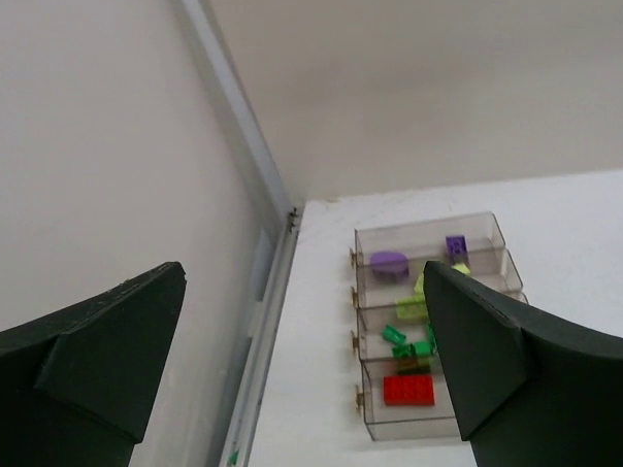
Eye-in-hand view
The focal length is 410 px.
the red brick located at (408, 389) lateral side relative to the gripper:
right
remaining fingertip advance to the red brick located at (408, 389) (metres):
0.08
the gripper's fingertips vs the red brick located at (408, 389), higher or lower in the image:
higher
